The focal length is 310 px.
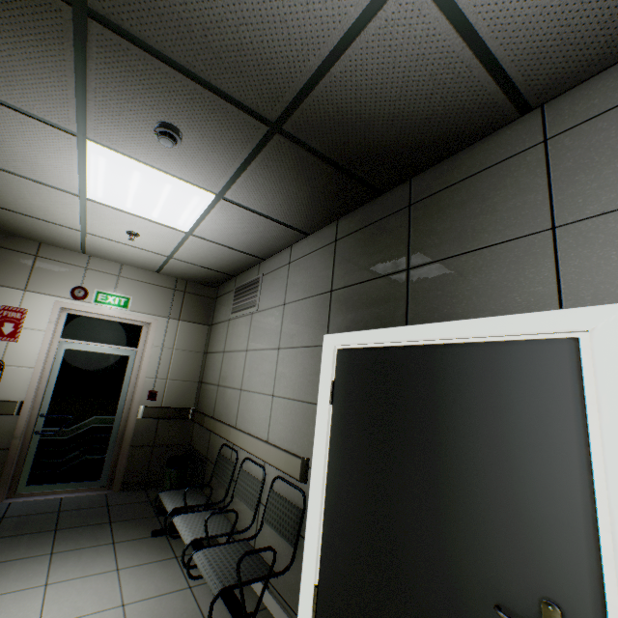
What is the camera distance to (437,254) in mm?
1934

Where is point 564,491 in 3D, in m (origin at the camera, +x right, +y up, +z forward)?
(0.98, -0.70, 1.19)

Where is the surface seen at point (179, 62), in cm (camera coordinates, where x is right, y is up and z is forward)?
(-66, 126, 157)

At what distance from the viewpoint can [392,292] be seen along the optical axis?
2170 mm

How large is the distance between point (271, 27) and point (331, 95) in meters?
0.42

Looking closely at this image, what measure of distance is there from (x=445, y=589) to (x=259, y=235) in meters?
3.10

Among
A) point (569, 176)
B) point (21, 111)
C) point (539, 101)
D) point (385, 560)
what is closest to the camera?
point (569, 176)

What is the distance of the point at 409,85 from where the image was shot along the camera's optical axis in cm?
157

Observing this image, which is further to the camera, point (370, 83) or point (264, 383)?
point (264, 383)

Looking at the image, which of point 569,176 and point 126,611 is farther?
point 126,611

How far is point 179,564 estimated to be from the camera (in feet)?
9.59

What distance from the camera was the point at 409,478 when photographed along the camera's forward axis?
1.71 meters

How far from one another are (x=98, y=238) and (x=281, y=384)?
306cm

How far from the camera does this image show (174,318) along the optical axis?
520cm

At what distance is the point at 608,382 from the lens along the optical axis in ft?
3.78

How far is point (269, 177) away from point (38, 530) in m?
4.28

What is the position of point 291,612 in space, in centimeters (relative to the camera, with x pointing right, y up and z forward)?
(-13, -225, 229)

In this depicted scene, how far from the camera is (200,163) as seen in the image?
7.61ft

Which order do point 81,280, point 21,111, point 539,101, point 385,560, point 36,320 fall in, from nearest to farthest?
point 539,101 < point 385,560 < point 21,111 < point 36,320 < point 81,280

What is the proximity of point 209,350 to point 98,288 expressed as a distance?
187cm

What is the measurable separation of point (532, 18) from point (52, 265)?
5.51 m

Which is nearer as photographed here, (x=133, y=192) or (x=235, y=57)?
(x=235, y=57)

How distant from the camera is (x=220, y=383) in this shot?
4.43 metres
